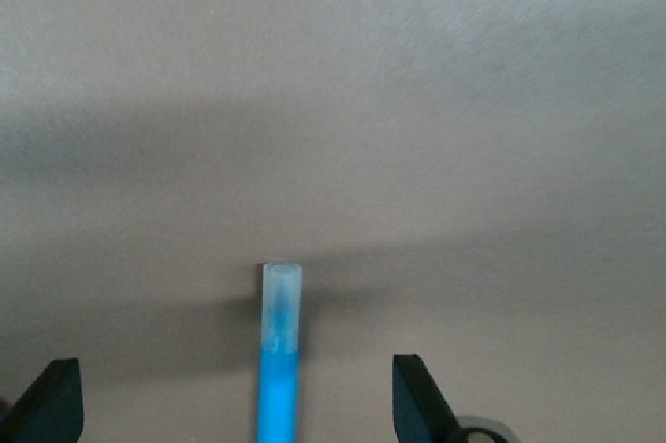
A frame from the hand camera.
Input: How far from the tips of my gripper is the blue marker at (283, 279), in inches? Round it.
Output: 2 inches
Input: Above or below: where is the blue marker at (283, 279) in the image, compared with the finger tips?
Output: above
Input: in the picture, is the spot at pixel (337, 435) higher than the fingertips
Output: no
